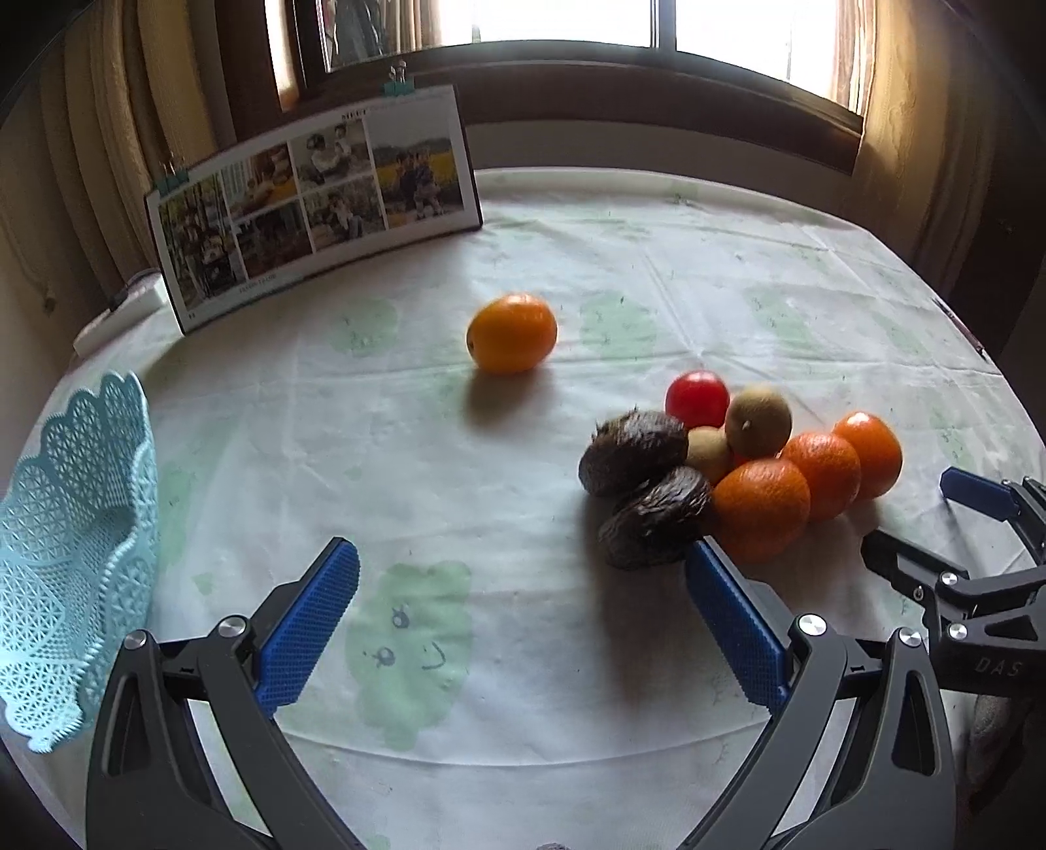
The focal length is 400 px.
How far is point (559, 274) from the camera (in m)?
0.263
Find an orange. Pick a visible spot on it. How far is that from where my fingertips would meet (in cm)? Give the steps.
Where the fingertips would meet: at (519, 534), depth ≈ 13.1 cm
Orange: at (510, 335), depth ≈ 18.0 cm
Ahead = object depth - fingertip depth = 18.0 - 13.1 = 4.9 cm
Right of the fingertips ≈ -0.4 cm
Down from the fingertips ≈ -7.8 cm
Straight-line distance = sqrt(ahead^2 + right^2 + down^2) = sqrt(4.9^2 + (-0.4)^2 + (-7.8)^2) = 9.2 cm
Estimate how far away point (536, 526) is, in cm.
14.7
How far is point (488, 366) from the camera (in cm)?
18.9
